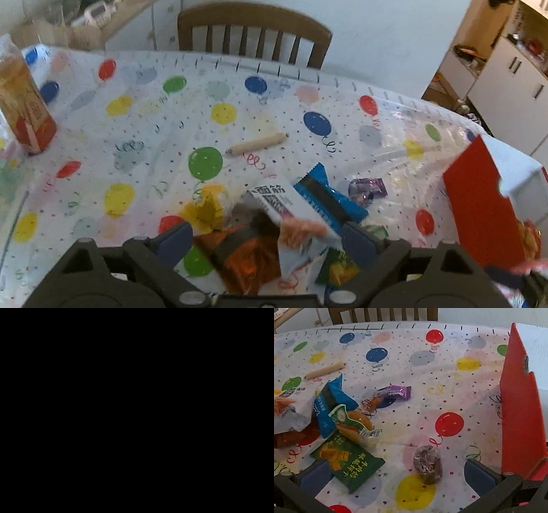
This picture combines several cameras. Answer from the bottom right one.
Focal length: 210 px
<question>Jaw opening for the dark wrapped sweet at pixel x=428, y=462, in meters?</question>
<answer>0.028 m</answer>
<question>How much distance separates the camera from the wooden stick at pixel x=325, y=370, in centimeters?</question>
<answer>37.6 cm</answer>
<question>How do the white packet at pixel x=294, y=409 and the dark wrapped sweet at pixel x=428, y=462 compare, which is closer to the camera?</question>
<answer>the dark wrapped sweet</answer>
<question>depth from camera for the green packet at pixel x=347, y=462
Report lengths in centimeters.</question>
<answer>22.9 cm</answer>
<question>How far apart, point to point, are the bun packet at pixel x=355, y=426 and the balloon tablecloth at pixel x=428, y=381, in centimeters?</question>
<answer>14.9 cm</answer>
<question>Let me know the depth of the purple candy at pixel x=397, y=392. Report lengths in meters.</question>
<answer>0.304 m</answer>
